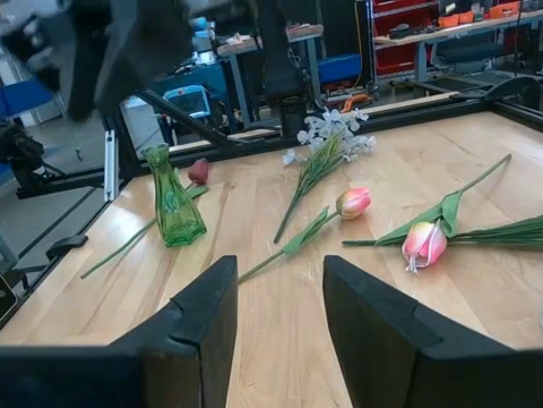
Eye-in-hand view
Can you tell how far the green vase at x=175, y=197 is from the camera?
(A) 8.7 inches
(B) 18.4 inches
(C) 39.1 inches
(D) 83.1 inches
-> B
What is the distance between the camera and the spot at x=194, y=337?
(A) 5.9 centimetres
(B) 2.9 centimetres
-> A
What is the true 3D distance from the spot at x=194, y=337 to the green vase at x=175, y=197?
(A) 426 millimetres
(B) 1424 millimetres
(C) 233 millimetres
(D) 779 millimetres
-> A
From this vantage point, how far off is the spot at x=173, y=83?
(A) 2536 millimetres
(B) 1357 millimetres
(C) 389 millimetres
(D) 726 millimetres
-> A
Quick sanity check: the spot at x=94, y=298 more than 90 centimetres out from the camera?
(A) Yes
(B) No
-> B
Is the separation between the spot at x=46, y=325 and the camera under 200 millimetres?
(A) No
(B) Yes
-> A
